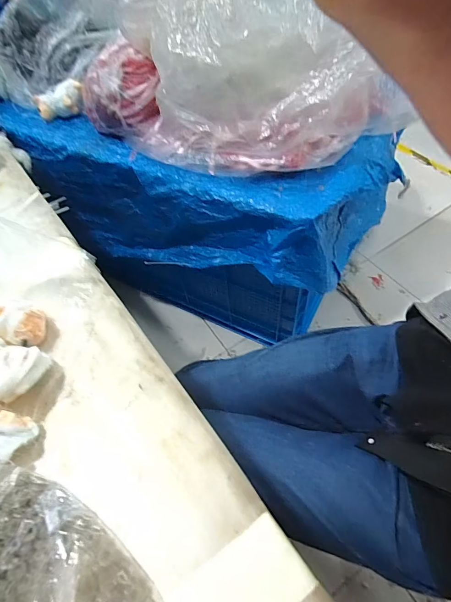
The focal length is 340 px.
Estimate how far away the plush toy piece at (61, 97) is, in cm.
87.3
